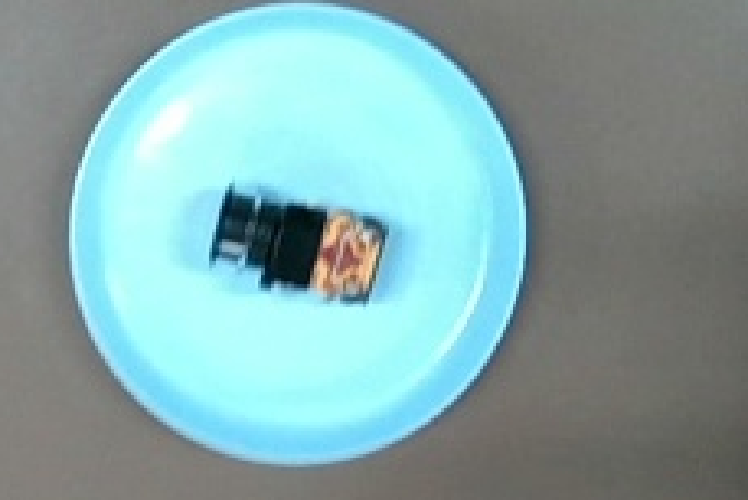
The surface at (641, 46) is 0.0 centimeters above the table.
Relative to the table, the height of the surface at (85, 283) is 1.7 centimeters.
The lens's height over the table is 54.0 centimeters.
